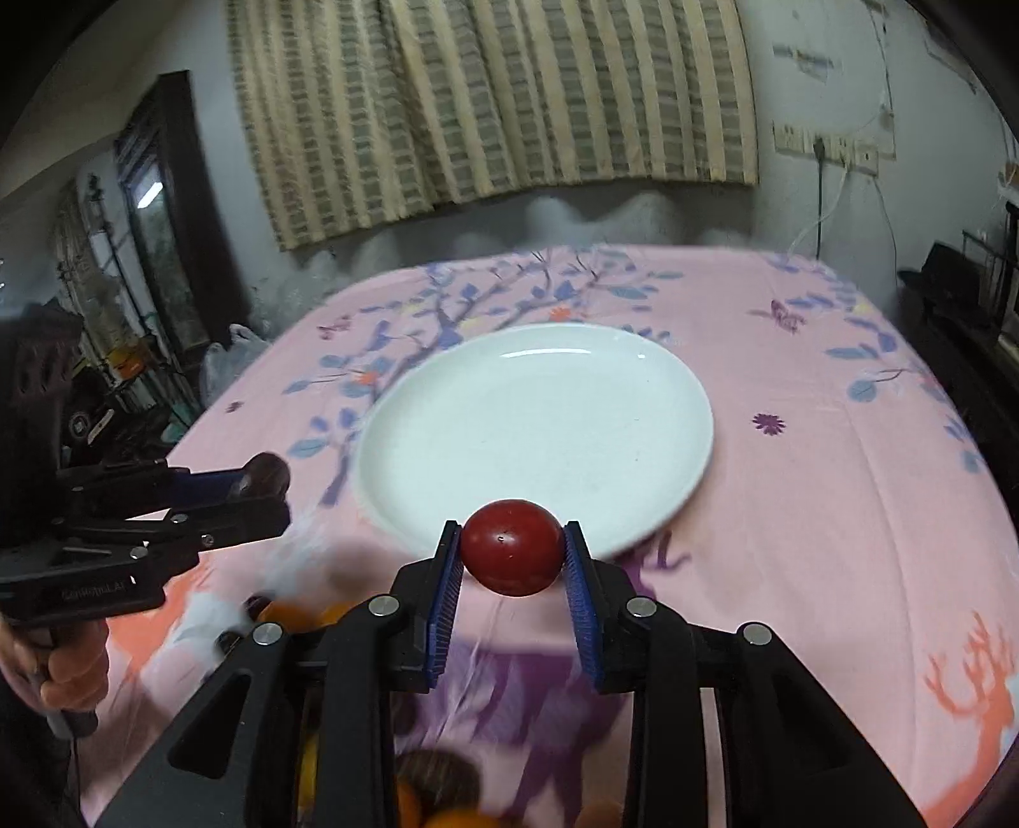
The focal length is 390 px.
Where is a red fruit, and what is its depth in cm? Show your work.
Pixel: (512, 546)
Endpoints: (460, 548), (565, 548)
Apparent size = 565 - 460 = 105 px
Actual size ~ 3.1 cm
Depth = focal length * actual size / apparent size = 390 * 3.1 / 105 = 11.5 cm
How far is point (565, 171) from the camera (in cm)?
74.9
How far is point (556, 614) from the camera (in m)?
0.188
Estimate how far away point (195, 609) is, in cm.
21.7
